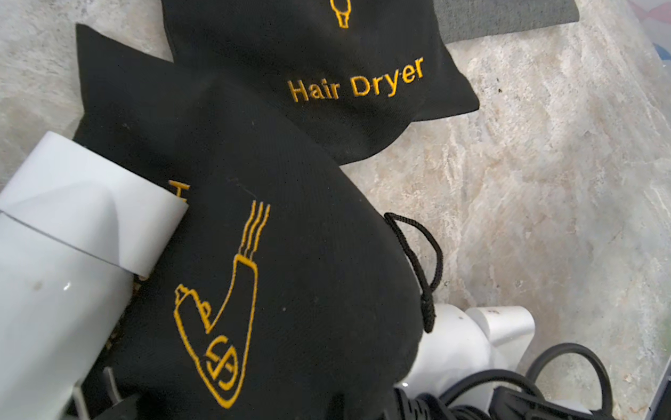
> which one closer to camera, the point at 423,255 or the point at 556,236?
point at 423,255
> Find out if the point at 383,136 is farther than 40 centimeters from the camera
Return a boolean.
false
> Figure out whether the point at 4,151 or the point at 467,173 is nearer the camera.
point at 4,151
